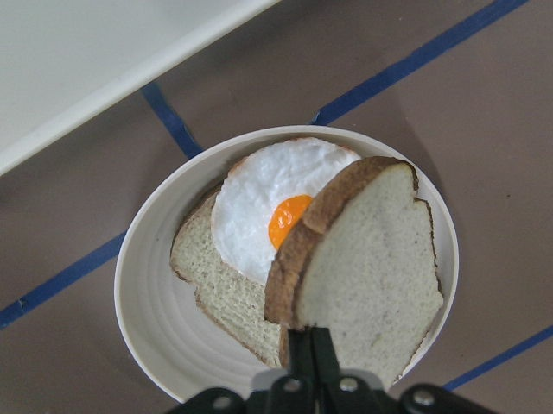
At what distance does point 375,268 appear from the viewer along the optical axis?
169 millimetres

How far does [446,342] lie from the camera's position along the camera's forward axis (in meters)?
0.292

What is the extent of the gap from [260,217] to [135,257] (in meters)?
0.070

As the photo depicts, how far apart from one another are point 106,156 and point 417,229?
0.163 metres

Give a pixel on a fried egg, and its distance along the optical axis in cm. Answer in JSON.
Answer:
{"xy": [276, 207], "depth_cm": 20.8}

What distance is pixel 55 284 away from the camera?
0.778ft

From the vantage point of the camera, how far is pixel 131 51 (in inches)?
7.72

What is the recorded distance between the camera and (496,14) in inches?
8.41

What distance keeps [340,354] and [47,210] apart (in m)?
0.173

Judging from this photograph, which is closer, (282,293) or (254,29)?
(282,293)

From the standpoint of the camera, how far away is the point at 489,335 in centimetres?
29.4

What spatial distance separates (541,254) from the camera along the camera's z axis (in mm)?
274

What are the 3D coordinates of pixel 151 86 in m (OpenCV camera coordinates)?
(-0.065, -0.062, 0.206)

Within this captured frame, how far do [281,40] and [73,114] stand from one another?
0.111 m

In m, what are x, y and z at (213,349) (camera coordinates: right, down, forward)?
(-0.041, 0.092, 0.258)

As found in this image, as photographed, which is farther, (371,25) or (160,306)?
(160,306)

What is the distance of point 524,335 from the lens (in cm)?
29.9

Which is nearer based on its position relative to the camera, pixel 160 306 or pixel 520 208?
pixel 160 306
